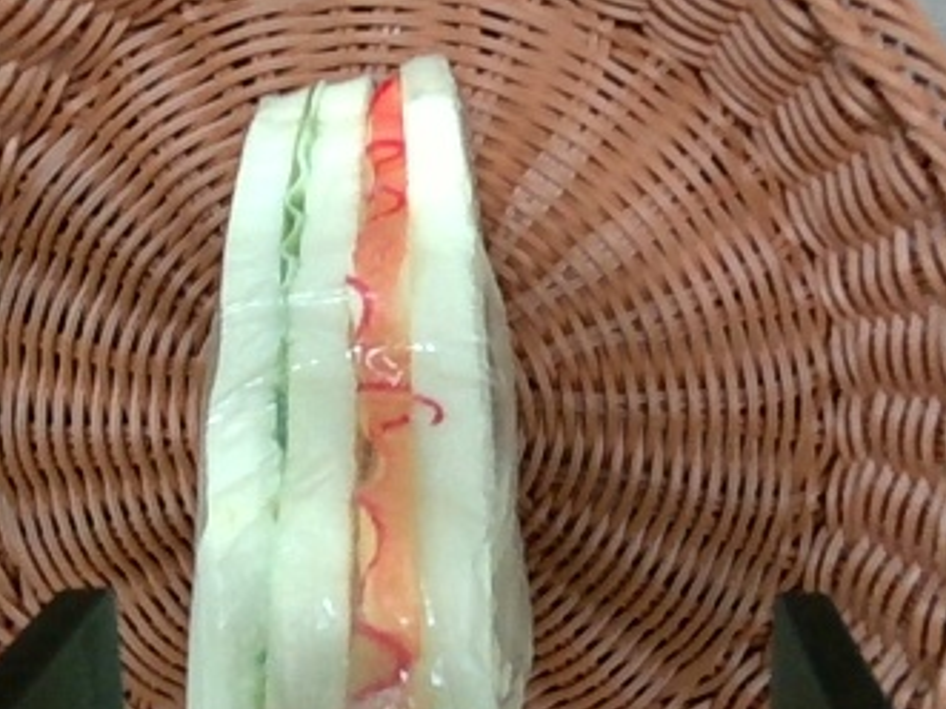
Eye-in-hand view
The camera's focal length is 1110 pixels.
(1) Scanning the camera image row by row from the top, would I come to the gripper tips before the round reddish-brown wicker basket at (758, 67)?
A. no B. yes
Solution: A. no
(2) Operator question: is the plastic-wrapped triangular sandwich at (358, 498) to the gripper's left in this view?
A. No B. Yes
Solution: B. Yes
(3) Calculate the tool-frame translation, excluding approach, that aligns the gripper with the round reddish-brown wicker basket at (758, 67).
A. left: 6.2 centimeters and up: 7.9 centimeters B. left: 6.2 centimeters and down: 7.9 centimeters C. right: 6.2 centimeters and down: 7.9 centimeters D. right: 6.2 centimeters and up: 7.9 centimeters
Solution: D. right: 6.2 centimeters and up: 7.9 centimeters
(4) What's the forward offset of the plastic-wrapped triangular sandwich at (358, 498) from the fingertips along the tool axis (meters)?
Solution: 0.022 meters
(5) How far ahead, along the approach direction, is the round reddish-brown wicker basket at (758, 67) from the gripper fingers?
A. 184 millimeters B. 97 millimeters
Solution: B. 97 millimeters
